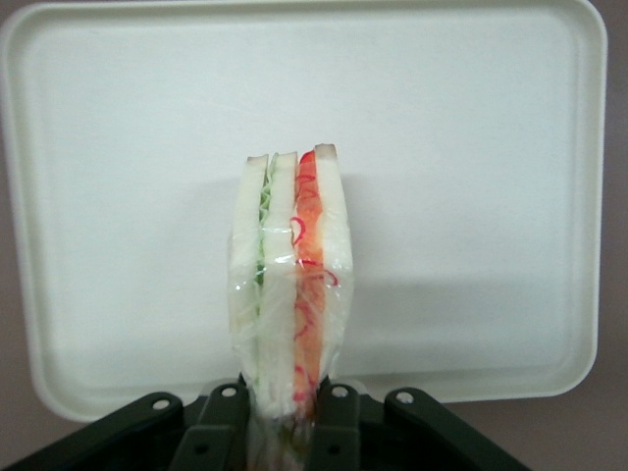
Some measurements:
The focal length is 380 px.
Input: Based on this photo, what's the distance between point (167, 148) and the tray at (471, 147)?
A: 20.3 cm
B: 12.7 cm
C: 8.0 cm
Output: A
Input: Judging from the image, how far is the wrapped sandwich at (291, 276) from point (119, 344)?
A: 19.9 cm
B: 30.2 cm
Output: A
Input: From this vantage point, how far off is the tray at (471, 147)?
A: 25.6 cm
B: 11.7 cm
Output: A
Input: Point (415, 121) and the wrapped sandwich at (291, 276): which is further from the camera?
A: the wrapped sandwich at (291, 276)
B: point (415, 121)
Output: B
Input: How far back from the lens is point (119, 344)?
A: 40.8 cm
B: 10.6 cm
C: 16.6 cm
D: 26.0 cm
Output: D
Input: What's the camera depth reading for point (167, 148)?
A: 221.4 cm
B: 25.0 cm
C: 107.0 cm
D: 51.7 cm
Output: B
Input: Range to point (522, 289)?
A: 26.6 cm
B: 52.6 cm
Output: A
